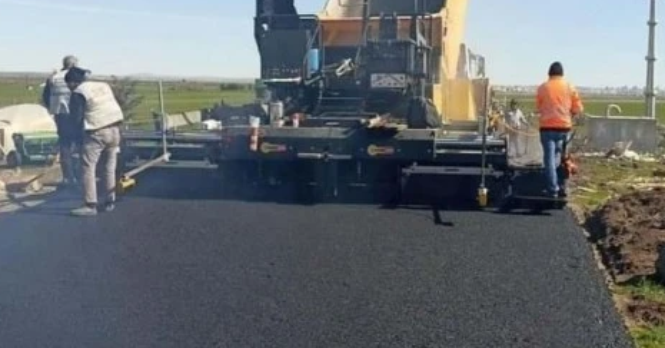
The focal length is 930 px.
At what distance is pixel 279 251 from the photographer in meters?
7.10

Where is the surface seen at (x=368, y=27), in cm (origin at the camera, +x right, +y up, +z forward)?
(40, 162, 1024)

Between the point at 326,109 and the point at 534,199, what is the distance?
253cm

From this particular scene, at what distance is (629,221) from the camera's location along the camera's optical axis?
8888 mm

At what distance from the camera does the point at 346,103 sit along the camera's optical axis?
404 inches

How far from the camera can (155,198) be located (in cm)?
971

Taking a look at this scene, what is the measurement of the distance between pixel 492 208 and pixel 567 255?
2.14 meters

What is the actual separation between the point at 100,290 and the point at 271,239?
1958mm

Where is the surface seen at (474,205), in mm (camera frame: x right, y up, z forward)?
(1428, -317, 9363)

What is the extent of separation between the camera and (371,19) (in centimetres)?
1025

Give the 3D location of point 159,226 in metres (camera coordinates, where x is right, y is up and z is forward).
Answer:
(-1.48, -0.45, 8.05)

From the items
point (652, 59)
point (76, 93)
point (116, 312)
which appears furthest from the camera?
point (652, 59)

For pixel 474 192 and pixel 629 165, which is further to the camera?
pixel 629 165

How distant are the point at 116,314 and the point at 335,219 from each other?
138 inches

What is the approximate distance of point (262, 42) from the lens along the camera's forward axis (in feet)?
33.8

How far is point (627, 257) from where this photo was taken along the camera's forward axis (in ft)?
24.0

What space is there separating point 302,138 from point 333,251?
2.49m

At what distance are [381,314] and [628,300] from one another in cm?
181

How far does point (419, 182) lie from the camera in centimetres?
939

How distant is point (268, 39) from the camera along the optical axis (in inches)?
404

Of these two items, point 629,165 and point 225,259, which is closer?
point 225,259

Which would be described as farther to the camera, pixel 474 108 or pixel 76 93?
pixel 474 108

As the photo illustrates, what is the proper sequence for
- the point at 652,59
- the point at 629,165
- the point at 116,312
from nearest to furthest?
the point at 116,312, the point at 629,165, the point at 652,59
